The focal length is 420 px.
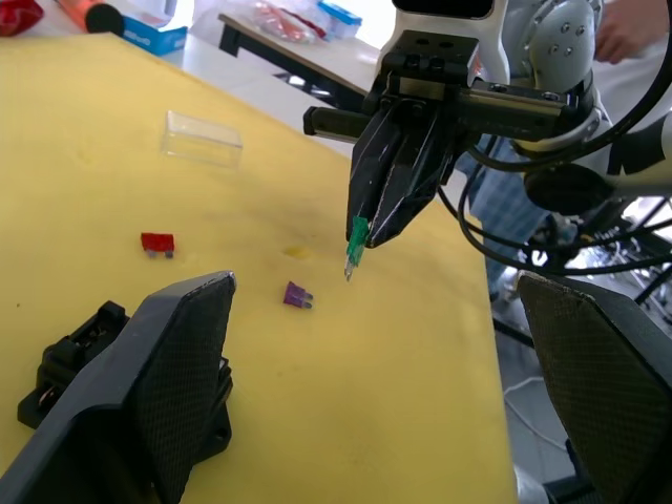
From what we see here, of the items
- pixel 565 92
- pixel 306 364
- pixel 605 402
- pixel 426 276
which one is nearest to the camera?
pixel 605 402

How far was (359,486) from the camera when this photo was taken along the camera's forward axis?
7.20 inches

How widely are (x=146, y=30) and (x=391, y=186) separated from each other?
1.845ft

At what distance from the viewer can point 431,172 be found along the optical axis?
0.16 metres

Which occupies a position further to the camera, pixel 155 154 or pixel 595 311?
pixel 155 154

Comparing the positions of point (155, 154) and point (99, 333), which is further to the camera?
point (155, 154)

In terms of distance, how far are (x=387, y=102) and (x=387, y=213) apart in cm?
6.9

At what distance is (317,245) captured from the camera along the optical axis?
32.9 centimetres

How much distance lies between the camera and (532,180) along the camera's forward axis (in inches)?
14.44

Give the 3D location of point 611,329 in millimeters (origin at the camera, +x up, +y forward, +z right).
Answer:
(-13, 69, 47)

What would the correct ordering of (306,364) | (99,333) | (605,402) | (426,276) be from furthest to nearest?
1. (426,276)
2. (306,364)
3. (99,333)
4. (605,402)

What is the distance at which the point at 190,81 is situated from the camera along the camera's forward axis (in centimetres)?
50.4

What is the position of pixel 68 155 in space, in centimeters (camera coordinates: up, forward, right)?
(6.8, 28.8, -18.7)

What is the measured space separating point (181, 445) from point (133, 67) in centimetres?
50.3

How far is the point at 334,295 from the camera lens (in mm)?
286

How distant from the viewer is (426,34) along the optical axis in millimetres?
181

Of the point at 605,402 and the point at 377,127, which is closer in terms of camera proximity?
the point at 605,402

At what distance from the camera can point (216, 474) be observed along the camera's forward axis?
0.17 m

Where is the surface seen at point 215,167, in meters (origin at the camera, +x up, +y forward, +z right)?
(0.074, 0.363, -0.105)

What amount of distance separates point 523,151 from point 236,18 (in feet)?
3.98

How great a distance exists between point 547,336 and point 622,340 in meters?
0.02

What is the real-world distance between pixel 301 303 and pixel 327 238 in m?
0.09

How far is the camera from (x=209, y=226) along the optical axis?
291 millimetres
